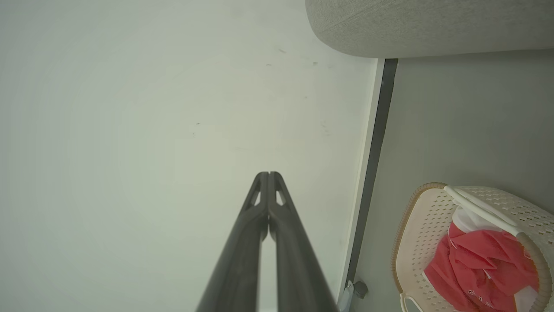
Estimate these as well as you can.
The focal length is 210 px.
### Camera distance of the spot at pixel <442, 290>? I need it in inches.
16.8 in

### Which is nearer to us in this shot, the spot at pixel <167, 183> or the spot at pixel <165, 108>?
the spot at pixel <165, 108>

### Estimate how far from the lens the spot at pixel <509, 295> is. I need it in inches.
12.5 in

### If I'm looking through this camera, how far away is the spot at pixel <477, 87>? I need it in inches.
15.2 in

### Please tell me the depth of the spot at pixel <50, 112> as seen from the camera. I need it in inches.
20.5 in

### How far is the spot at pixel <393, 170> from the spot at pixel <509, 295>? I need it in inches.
15.5 in

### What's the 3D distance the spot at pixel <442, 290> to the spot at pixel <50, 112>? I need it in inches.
40.1 in

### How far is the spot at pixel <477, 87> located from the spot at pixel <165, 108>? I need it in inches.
27.8 in

